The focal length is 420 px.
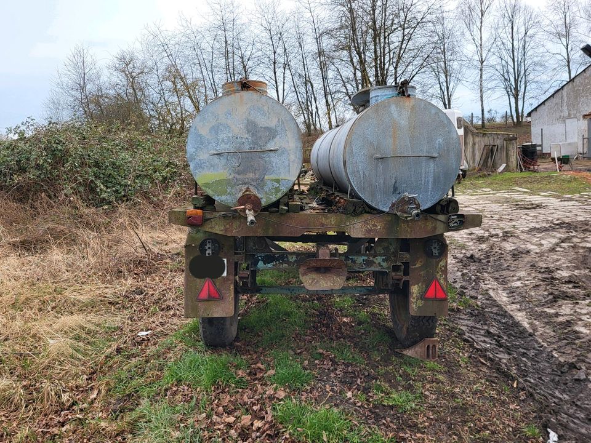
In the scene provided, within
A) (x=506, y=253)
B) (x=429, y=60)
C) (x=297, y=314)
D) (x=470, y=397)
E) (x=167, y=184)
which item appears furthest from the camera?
(x=429, y=60)

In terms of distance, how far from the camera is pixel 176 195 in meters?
9.64

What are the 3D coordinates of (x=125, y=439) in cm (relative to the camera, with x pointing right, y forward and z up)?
(-112, 279, -144)

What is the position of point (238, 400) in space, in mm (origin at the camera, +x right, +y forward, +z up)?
(-422, 3121, -1331)

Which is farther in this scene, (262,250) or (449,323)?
(449,323)

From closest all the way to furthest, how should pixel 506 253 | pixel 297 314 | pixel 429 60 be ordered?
1. pixel 297 314
2. pixel 506 253
3. pixel 429 60

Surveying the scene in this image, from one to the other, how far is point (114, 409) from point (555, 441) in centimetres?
307

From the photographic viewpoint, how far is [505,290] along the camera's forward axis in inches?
216

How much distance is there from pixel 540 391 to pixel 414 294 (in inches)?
47.7

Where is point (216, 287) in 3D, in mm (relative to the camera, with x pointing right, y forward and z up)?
(-649, 3451, -538)

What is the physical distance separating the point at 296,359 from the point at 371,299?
1.86m

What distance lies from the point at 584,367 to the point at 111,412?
3788 millimetres

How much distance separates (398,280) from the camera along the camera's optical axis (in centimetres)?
366

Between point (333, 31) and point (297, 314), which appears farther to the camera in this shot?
point (333, 31)

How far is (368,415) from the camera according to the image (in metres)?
2.98

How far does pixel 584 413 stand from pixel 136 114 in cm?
1392

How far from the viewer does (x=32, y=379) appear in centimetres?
348

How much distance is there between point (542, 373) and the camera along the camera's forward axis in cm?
357

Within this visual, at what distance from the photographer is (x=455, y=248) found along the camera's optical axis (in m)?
7.71

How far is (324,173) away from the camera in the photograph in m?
4.73

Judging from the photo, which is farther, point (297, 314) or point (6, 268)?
point (6, 268)

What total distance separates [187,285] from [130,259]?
3311 mm

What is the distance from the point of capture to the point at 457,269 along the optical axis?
21.4ft
